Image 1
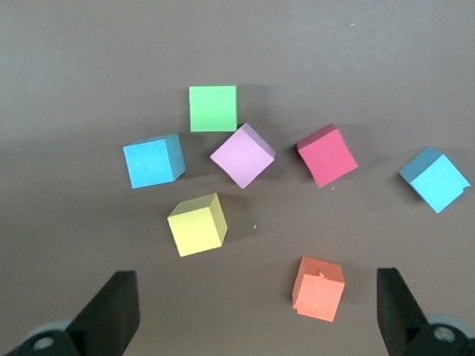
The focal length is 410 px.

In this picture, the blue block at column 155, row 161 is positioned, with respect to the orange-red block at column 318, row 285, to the left.
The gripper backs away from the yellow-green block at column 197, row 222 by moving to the right.
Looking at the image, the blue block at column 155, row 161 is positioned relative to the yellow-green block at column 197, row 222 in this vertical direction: up.
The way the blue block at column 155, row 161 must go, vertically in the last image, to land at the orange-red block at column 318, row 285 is down.
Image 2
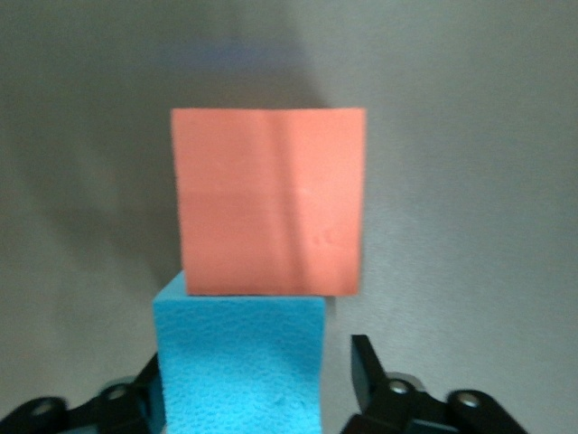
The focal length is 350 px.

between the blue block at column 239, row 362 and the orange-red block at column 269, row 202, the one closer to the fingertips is the blue block.
